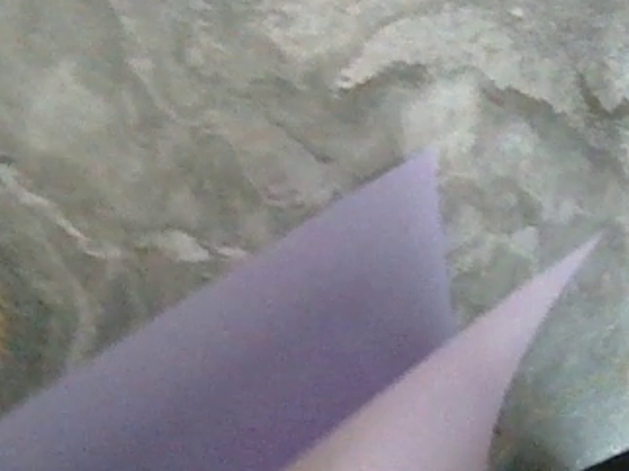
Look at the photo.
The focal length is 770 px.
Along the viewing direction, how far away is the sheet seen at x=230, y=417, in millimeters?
105 mm

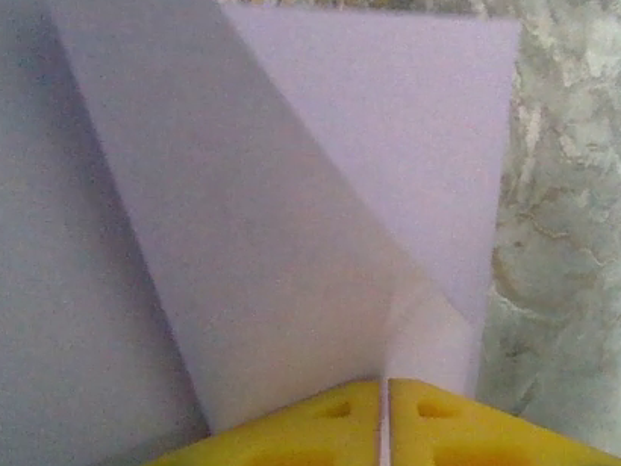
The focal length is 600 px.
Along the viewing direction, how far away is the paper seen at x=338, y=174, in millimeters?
76 mm

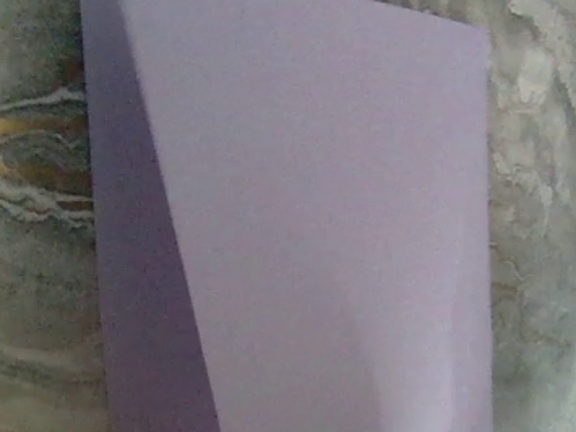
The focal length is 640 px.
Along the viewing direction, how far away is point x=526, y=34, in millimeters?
161 mm

